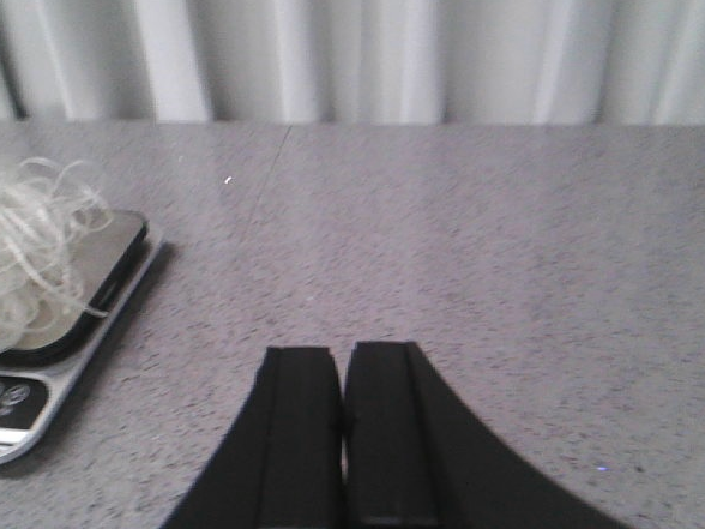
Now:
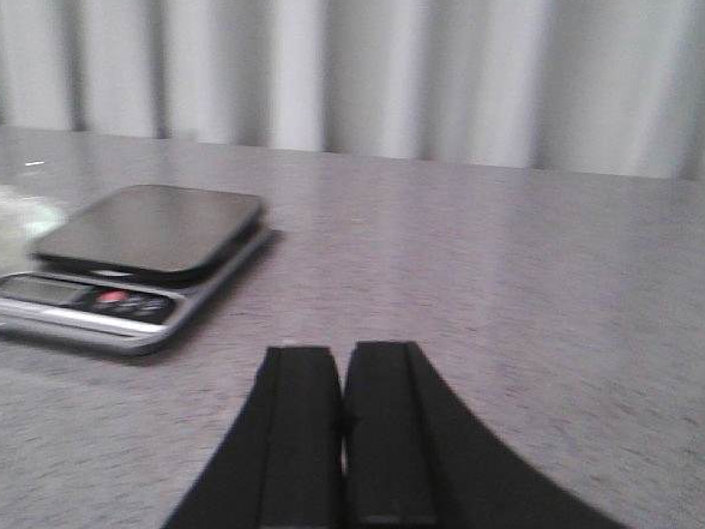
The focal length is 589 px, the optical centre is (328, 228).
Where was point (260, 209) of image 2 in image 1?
[145, 228]
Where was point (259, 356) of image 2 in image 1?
[157, 442]
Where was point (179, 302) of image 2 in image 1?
[48, 389]
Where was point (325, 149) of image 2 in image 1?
[219, 117]
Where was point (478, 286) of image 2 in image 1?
[399, 297]
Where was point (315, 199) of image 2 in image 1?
[212, 192]
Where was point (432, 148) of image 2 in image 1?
[336, 107]
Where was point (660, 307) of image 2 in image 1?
[585, 302]
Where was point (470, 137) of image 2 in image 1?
[376, 93]
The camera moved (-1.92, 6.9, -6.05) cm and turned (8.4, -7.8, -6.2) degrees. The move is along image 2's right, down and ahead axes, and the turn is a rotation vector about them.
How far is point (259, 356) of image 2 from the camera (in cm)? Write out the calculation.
Match in image 1: (157, 442)
Lens distortion: small
Corrected for the turn = (157, 442) rotated by (-8.4, 7.8, 6.2) degrees = (206, 520)
Parallax in y = 520 - 356 = 164 px
Pixels from centre = 520 - 228 = 292 px
Depth = (focal length * move down - pixels from centre * move ahead) / parallax = (589 * 6.9 - 292 * (-6.05)) / 164 = (4064.1 - (-1766.6)) / 164 = 5830.7 / 164 = 35.6 cm
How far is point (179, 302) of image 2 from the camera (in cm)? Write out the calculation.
Match in image 1: (48, 389)
Lens distortion: small
Corrected for the turn = (48, 389) rotated by (-8.4, 7.8, 6.2) degrees = (110, 447)
Parallax in y = 447 - 302 = 145 px
Pixels from centre = 447 - 228 = 219 px
Depth = (focal length * move down - pixels from centre * move ahead) / parallax = (589 * 6.9 - 219 * (-6.05)) / 145 = (4064.1 - (-1324.95)) / 145 = 5389.05 / 145 = 37.2 cm
